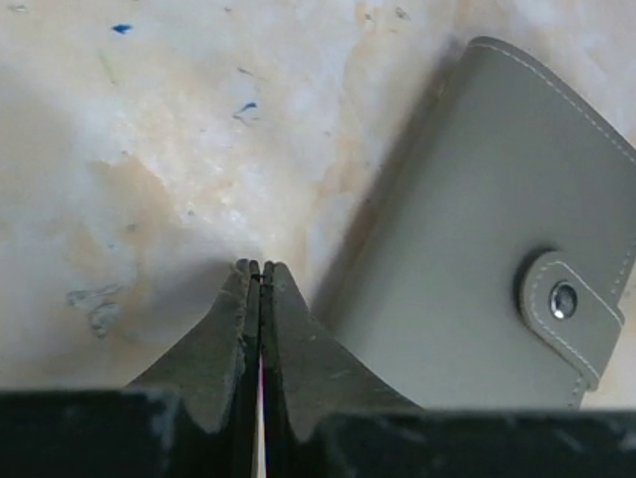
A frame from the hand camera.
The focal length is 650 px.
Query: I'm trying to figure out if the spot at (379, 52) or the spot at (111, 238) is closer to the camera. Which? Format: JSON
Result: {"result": "spot at (111, 238)"}
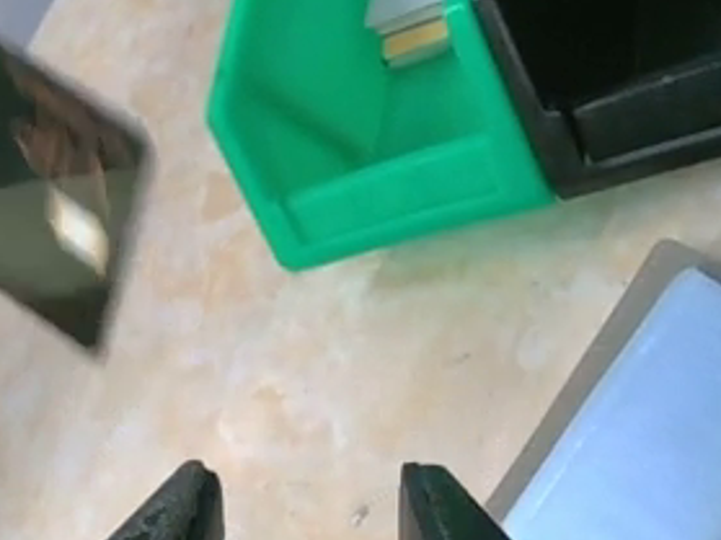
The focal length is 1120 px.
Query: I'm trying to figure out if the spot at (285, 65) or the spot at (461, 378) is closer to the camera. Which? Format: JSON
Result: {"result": "spot at (461, 378)"}
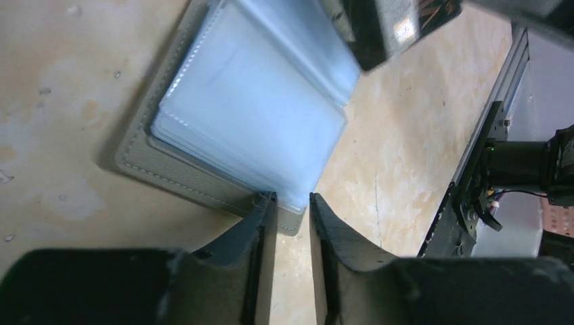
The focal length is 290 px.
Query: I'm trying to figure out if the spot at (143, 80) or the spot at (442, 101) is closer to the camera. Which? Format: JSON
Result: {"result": "spot at (143, 80)"}
